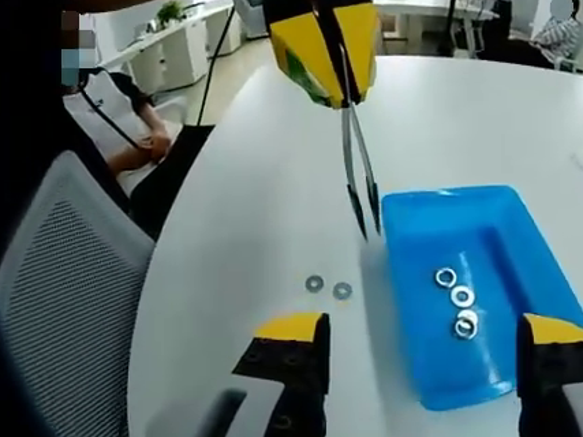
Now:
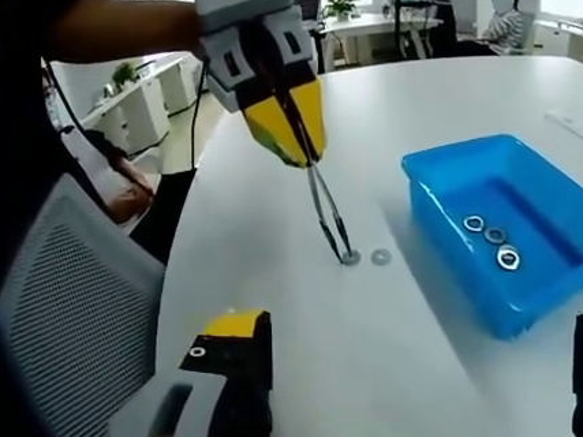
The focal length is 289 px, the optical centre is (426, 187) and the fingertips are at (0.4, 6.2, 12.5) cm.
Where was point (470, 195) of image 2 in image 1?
[450, 245]
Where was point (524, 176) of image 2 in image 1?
[514, 236]
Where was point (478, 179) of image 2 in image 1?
[466, 228]
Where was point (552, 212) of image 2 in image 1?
[528, 284]
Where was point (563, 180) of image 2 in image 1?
[546, 255]
